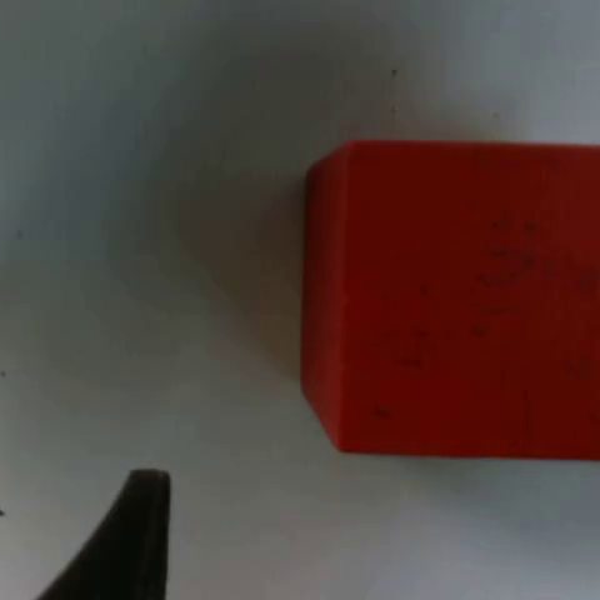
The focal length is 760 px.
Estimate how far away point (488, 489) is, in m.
0.17
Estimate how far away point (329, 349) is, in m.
0.12
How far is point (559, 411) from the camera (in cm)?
11.6
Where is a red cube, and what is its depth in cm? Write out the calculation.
Position in the image: (456, 293)
Edge pixels: (450, 143), (450, 456)
Span in pixels = 456 - 143 = 313 px
Actual span ≈ 4.7 cm
Distance from the camera = focal length × actual span / span in pixels = 760 × 4.7 / 313 = 11.4 cm
